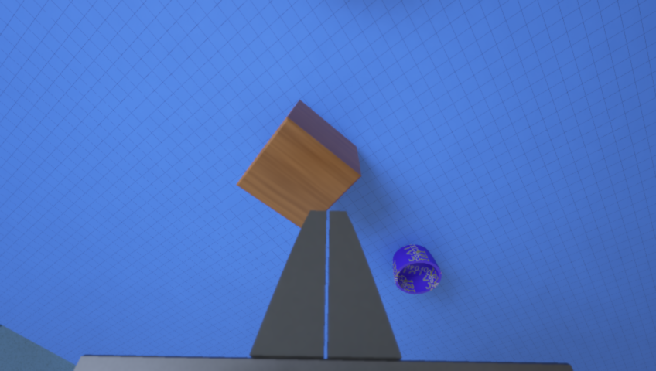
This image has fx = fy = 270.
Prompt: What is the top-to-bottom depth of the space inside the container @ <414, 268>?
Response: 16 millimeters

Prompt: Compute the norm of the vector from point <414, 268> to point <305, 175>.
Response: 145 millimeters

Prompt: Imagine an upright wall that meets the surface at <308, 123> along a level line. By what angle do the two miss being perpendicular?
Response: 90 deg

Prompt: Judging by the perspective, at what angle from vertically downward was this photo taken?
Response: 28 deg

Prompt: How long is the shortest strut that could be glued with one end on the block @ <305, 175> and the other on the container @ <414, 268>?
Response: 87 millimeters

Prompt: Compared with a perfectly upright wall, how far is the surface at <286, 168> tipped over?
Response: 90 deg

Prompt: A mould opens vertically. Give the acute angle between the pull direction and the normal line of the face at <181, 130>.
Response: 0 deg

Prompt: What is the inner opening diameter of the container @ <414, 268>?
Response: 33 millimeters

